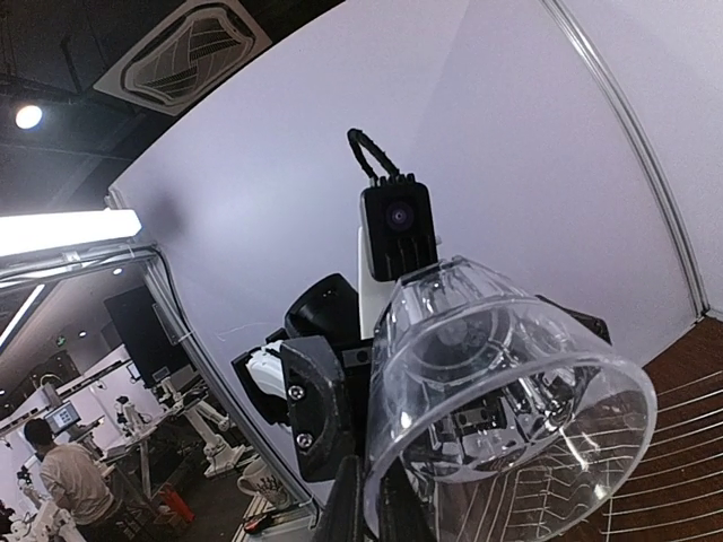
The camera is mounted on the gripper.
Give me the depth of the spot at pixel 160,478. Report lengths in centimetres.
295.9cm.
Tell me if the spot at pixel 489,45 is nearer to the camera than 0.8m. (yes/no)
Yes.
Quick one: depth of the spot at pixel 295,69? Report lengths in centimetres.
66.0cm.
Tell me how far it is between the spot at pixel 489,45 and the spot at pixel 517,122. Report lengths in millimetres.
162mm.
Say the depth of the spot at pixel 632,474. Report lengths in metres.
0.414m.
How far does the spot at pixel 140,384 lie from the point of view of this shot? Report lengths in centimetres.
353.4cm.
